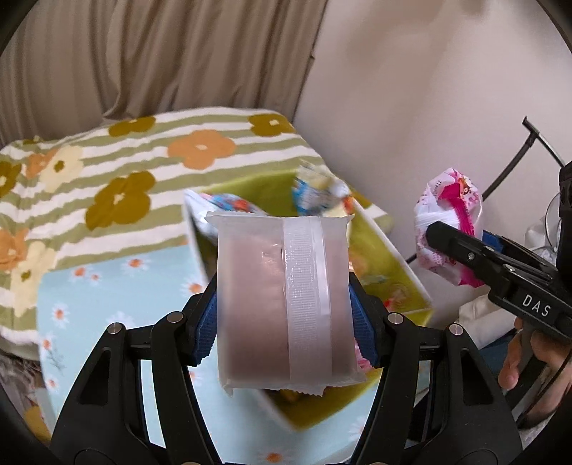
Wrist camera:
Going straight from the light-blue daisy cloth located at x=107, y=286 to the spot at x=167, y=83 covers 1201 mm.
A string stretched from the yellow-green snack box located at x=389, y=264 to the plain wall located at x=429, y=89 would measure 689 mm.
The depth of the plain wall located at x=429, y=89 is 562 mm.
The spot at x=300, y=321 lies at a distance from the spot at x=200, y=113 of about 1179 mm.
